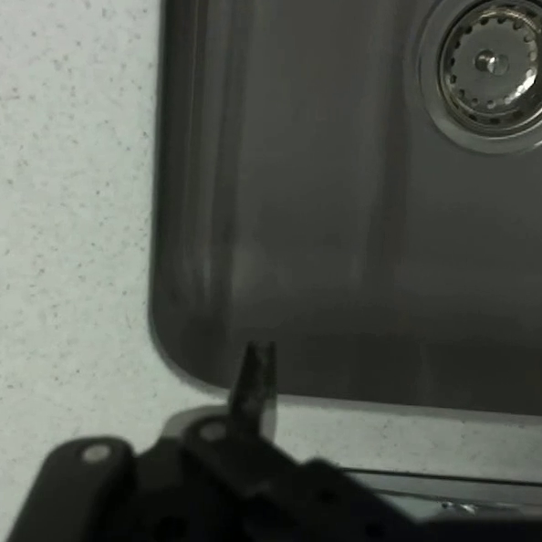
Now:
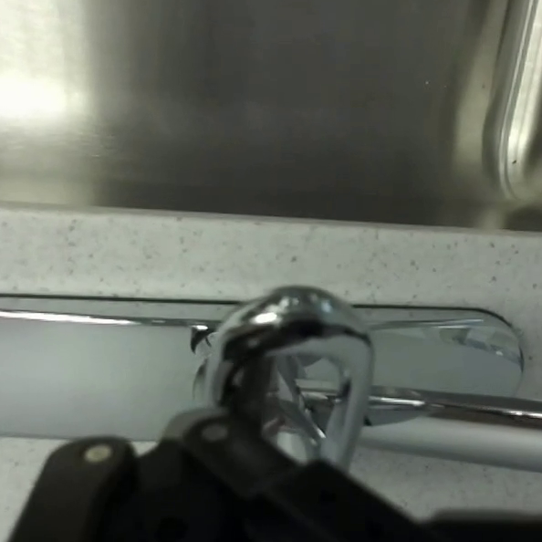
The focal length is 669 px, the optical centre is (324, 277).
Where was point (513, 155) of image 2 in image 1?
out of view
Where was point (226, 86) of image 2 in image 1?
[459, 248]
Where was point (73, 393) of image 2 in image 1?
hidden
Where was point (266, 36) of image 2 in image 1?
[497, 209]
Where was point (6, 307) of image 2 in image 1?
hidden
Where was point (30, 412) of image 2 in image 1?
out of view
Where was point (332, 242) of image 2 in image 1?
out of view
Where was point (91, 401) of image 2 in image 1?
out of view
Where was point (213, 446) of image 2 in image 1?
on the gripper
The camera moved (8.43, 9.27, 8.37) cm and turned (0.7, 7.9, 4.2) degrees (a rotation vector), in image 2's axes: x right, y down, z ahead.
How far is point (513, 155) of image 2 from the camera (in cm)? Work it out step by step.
In image 1: out of view, so can't triangulate
Depth ~ 41.6 cm
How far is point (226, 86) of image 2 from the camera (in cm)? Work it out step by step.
In image 1: (459, 248)
Lens distortion: small
Corrected for the turn = (459, 248) rotated by (-0.7, -7.9, -4.2) degrees = (363, 250)
Parallax in y = 250 - 86 = 164 px
Pixels from centre = 250 - 277 = -27 px
Depth = (focal length * move down - pixels from centre * move ahead) / parallax = (669 * 9.27 - (-27) * 8.37) / 164 = (6201.63 - (-225.99)) / 164 = 6427.62 / 164 = 39.2 cm
